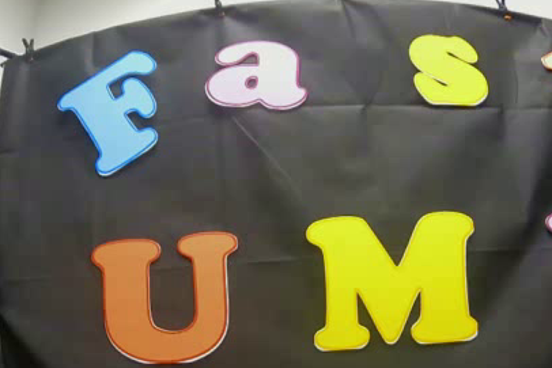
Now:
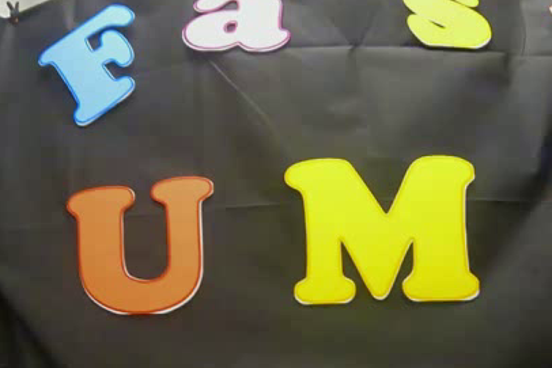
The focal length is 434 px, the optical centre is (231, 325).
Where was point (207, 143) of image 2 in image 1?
[229, 197]
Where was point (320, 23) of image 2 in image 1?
[334, 80]
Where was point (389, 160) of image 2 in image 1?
[399, 217]
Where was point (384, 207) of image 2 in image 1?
[395, 260]
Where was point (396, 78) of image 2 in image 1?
[404, 136]
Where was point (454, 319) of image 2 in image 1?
[457, 357]
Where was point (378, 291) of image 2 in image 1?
[390, 336]
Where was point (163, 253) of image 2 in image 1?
[190, 305]
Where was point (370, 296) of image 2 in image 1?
[382, 341]
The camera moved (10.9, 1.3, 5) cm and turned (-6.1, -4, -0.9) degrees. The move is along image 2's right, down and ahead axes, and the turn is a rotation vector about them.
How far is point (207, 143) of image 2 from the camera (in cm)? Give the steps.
In image 1: (229, 197)
Lens distortion: too large to triangulate
Depth ≈ 78.6 cm
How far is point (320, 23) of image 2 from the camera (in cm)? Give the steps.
In image 1: (334, 80)
Lens distortion: too large to triangulate
Depth ≈ 67.4 cm
